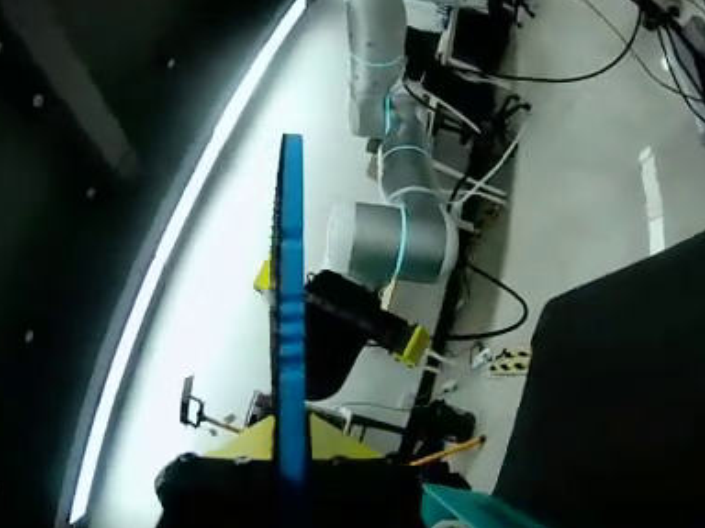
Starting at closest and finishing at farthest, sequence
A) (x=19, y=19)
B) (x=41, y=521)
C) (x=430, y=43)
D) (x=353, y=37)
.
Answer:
(x=353, y=37), (x=19, y=19), (x=41, y=521), (x=430, y=43)

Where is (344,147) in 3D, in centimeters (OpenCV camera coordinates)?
(-6.1, -113.1, 364.0)

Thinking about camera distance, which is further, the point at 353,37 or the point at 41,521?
the point at 41,521

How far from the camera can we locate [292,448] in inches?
3.36

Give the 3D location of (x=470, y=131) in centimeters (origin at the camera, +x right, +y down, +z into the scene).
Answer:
(107.0, -116.6, 317.1)

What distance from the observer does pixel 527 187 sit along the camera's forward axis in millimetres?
2610

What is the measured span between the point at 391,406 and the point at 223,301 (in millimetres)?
1661

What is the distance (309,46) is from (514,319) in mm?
3602

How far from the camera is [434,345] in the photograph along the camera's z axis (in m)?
3.32

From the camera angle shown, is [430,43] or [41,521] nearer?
[41,521]

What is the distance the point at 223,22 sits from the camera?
11.797 ft

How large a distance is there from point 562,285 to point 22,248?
3510mm

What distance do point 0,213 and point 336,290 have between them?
2.68 m

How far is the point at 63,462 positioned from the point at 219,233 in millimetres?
2489

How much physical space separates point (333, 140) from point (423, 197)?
10.888 ft

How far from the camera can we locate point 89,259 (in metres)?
2.75

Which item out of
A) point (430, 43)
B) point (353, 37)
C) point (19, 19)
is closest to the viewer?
point (353, 37)

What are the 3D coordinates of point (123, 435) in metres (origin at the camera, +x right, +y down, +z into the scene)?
(-1.922, 1.492, 2.657)

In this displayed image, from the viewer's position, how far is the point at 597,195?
5.619 feet

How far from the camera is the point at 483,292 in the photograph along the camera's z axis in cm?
289.5

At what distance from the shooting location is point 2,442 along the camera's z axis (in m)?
1.97

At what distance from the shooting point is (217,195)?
3.32 metres

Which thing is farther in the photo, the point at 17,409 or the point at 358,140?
the point at 358,140
